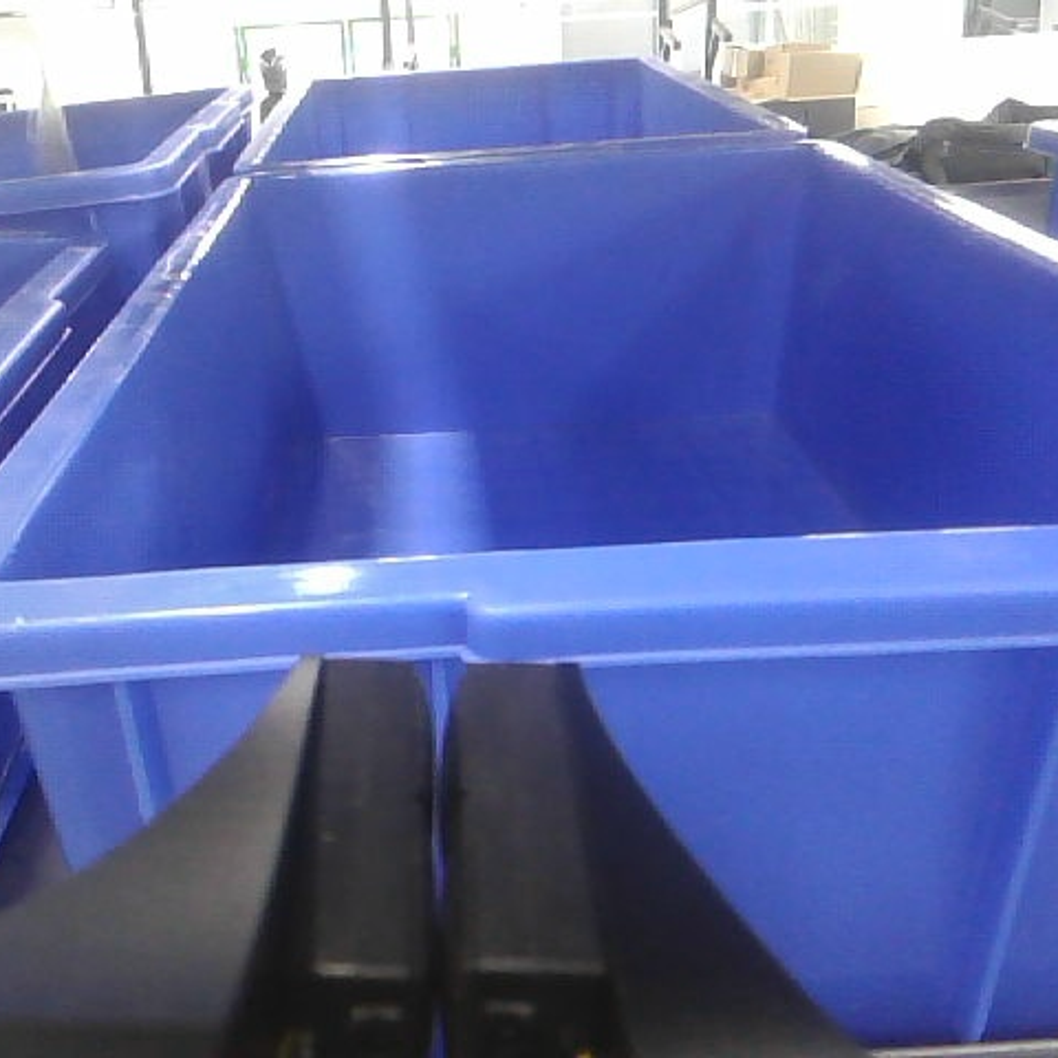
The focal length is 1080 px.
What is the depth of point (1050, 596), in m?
0.218
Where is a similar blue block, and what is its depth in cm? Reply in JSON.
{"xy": [448, 111], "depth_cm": 104.0}
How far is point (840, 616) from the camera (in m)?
0.221
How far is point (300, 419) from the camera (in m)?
0.656
